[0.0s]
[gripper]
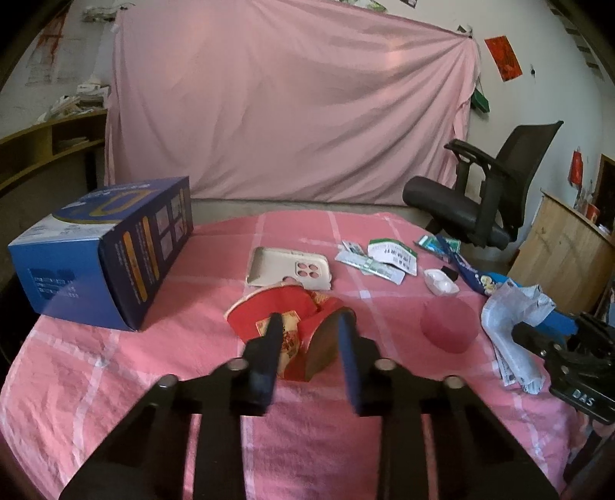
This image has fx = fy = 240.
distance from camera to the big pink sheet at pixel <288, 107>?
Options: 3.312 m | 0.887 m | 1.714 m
0.887 m
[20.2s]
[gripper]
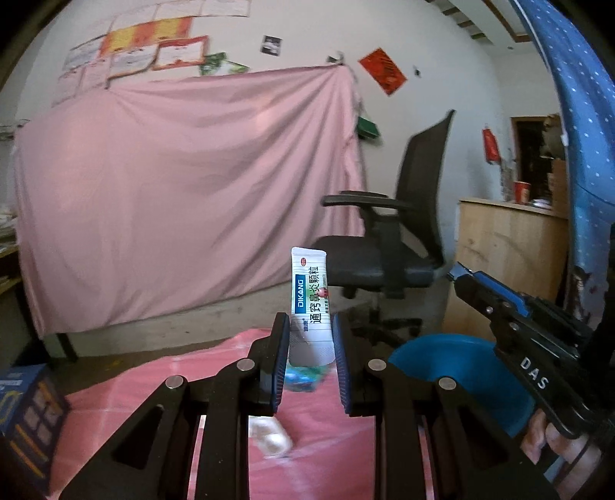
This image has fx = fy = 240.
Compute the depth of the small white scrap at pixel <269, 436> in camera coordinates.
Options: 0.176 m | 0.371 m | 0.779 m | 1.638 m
0.176 m
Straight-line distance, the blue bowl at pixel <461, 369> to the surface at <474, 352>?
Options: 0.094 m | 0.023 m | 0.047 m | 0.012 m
0.047 m
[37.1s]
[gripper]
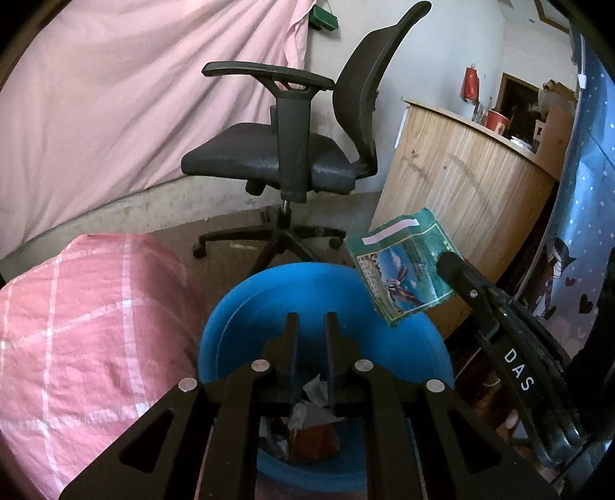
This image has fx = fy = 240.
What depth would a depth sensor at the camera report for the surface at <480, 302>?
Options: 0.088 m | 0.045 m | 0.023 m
0.088 m
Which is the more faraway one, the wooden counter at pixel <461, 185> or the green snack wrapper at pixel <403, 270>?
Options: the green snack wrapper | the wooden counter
the wooden counter
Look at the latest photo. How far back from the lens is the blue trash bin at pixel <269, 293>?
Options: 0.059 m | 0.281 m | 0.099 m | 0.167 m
0.281 m
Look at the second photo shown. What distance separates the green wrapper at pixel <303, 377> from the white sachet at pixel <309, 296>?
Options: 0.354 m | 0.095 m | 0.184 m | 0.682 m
0.184 m
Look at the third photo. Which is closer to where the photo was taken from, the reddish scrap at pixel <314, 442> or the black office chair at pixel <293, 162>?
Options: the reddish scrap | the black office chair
the reddish scrap
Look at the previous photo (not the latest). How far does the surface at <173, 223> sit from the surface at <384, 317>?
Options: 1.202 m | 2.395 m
1.202 m
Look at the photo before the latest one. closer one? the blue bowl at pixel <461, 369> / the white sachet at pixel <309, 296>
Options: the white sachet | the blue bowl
the white sachet
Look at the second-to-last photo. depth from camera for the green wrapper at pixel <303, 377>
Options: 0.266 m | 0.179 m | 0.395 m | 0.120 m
0.266 m
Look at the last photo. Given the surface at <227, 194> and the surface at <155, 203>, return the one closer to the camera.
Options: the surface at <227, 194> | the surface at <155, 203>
the surface at <155, 203>
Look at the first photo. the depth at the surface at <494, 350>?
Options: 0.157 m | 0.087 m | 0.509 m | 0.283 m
0.157 m
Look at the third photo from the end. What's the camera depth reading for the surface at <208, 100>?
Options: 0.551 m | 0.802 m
0.802 m
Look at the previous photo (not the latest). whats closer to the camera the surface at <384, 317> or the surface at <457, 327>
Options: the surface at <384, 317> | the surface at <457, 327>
the surface at <457, 327>
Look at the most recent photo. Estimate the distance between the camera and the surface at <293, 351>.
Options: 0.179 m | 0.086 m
0.086 m
